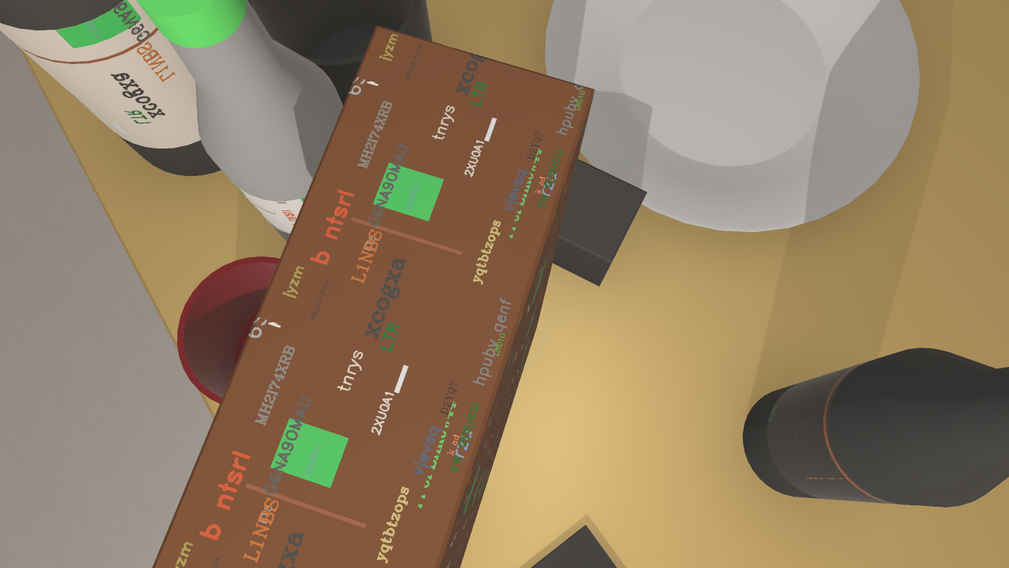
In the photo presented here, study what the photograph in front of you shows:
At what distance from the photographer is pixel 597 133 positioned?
0.450 meters

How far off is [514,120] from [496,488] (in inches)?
11.44

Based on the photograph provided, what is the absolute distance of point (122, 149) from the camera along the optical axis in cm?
46.4

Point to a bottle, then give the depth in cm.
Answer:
(252,101), 27.8 cm

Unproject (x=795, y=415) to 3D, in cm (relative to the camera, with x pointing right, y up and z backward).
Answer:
(13.4, -6.1, -35.1)

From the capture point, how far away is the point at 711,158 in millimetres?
460

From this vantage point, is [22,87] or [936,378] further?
[22,87]

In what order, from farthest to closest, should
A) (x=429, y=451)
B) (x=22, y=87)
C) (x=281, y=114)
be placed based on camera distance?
(x=22, y=87)
(x=281, y=114)
(x=429, y=451)

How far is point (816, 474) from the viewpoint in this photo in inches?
13.35

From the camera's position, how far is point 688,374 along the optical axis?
1.417ft

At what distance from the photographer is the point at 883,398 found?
0.279 metres

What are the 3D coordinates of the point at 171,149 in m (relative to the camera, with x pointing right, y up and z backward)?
(-0.186, 0.075, -0.423)

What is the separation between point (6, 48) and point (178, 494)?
2.780 feet

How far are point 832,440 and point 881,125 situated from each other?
0.231m

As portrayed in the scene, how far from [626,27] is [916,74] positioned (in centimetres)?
17.5

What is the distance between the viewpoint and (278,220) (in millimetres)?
363

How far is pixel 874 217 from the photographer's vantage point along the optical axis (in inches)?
17.95

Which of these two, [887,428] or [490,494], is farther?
[490,494]
